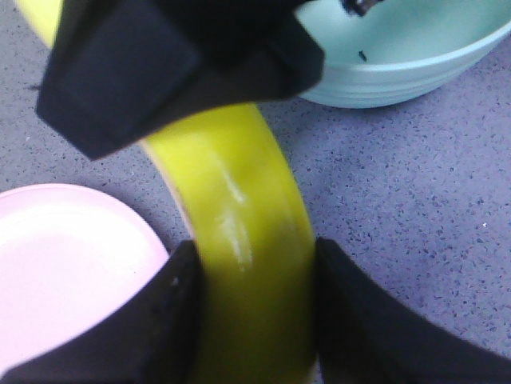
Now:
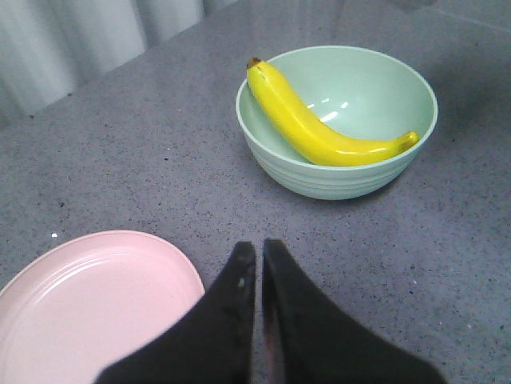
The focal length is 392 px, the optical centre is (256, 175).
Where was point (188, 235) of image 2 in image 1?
[151, 176]
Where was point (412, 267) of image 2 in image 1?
[480, 201]
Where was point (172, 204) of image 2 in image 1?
hidden
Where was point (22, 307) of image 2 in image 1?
out of view
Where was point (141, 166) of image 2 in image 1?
hidden
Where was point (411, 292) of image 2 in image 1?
[480, 240]
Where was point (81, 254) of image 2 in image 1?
out of view
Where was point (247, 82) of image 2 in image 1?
out of view
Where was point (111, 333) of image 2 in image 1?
[56, 331]
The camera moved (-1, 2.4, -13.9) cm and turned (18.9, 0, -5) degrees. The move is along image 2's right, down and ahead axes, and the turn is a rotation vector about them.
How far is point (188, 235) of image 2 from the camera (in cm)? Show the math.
Match in image 1: (151, 176)
Lens distortion: small
Corrected for the turn = (151, 176) rotated by (-18.9, 0, 5) degrees = (140, 300)
Disparity in y = 300 - 235 = 65 px
Pixels from centre = 300 - 175 = 125 px
Depth = (focal length × move down - pixels from centre × move ahead) / disparity = (392 × 2.4 - 125 × (-13.9)) / 65 = (940.8 - (-1737.5)) / 65 = 2678.3 / 65 = 41.2 cm
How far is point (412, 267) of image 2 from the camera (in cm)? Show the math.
Match in image 1: (480, 201)
Lens distortion: small
Corrected for the turn = (480, 201) rotated by (-18.9, 0, 5) degrees = (491, 361)
Disparity in y = 361 - 267 = 94 px
Pixels from centre = 361 - 175 = 186 px
Depth = (focal length × move down - pixels from centre × move ahead) / disparity = (392 × 2.4 - 186 × (-13.9)) / 94 = (940.8 - (-2585.4)) / 94 = 3526.2 / 94 = 37.5 cm
